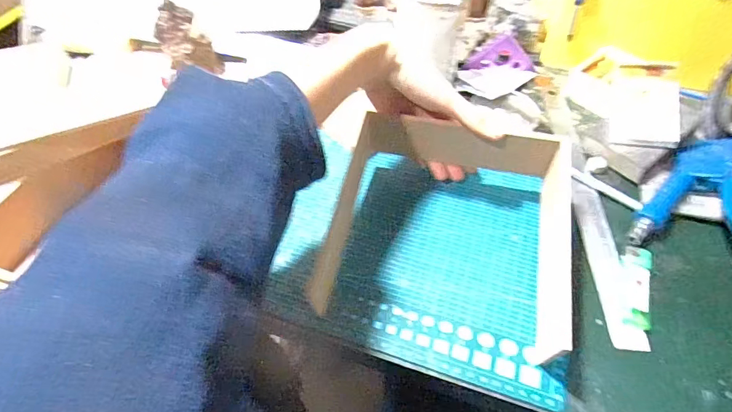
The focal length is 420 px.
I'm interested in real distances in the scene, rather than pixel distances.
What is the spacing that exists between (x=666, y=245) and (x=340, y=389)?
37.7cm

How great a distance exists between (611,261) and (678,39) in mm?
345

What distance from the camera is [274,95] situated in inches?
9.71

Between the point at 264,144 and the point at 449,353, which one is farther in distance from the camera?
the point at 449,353

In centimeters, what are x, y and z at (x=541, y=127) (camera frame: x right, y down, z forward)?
(20.3, -9.1, 49.1)

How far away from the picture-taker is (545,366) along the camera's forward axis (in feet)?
1.073

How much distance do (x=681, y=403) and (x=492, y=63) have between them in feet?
1.402

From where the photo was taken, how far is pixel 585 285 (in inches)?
14.56

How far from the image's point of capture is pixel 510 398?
318 millimetres

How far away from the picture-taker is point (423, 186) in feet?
1.450

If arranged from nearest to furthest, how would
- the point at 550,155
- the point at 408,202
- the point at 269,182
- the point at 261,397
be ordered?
the point at 269,182
the point at 550,155
the point at 408,202
the point at 261,397

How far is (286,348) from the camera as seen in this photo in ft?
1.653

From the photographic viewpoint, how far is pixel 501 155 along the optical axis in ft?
1.335

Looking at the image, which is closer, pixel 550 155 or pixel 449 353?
pixel 449 353

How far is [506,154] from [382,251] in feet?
0.489

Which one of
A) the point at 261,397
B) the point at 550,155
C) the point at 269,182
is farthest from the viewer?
the point at 261,397

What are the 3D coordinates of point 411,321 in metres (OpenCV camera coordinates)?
(0.038, 0.096, 0.353)

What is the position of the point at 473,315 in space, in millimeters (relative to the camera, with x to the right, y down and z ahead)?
(90, 92, 355)

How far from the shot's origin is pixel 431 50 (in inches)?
17.85

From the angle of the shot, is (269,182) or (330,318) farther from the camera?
(330,318)

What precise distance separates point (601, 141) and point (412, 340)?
11.98 inches

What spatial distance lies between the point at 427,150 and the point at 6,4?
835mm

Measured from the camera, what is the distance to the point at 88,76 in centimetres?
56.5
